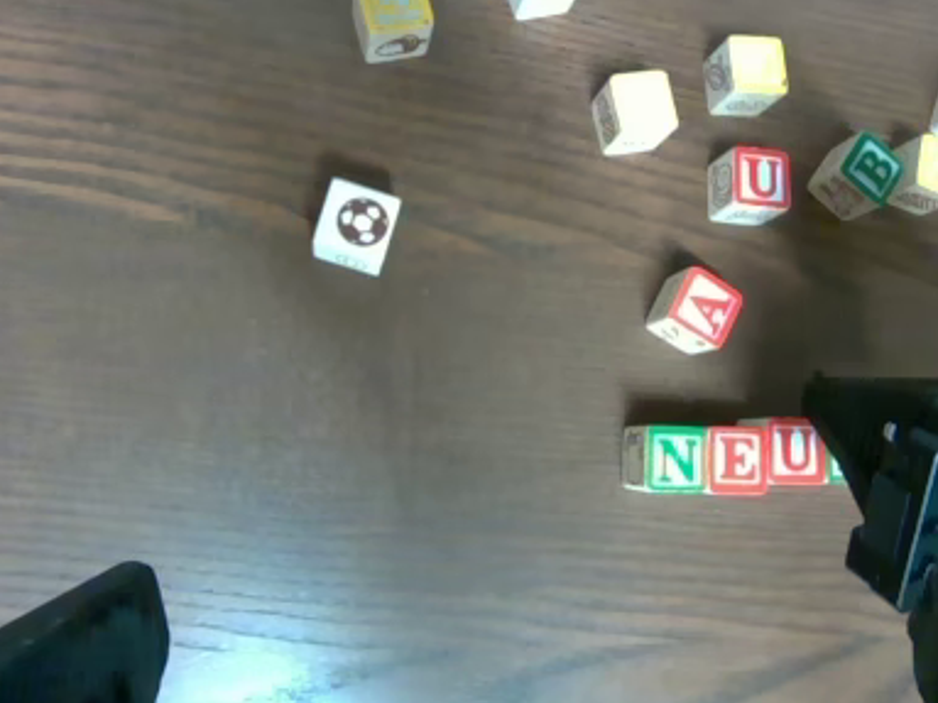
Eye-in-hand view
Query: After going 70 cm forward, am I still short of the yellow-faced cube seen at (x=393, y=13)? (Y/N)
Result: N
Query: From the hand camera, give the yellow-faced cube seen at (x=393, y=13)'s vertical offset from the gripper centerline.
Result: up: 4.3 cm
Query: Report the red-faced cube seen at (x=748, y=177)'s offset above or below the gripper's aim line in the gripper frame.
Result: down: 3.2 cm
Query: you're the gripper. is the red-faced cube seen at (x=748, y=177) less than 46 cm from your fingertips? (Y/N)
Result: Y
